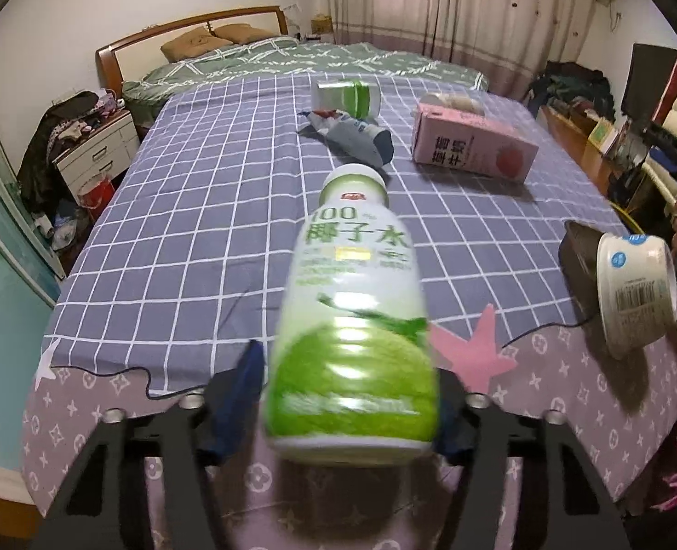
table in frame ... Y
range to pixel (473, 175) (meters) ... 0.235
